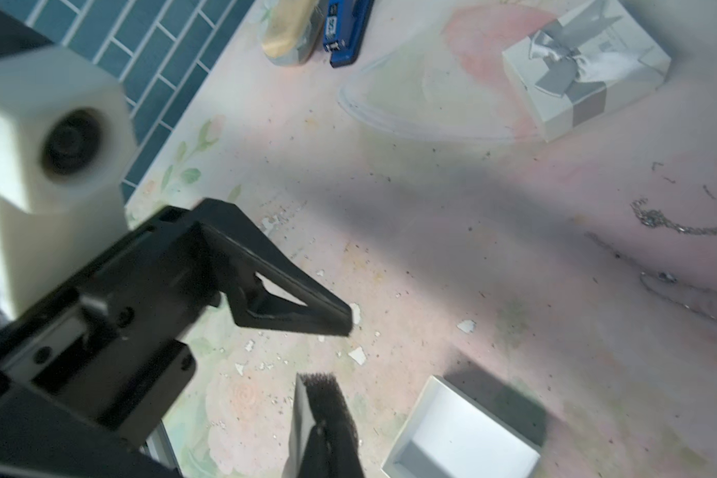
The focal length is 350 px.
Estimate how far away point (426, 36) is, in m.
0.376
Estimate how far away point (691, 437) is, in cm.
19.4
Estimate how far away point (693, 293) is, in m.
0.211
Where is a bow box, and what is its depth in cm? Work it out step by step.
Pixel: (587, 64)
Edges: (560, 17), (613, 110)
Apparent size = √((613 - 560)² + (110 - 17)²) = 107 px
True size ≈ 7.8 cm
Depth = focal length · true size / apparent size = 350 · 7.8 / 107 = 25.5 cm
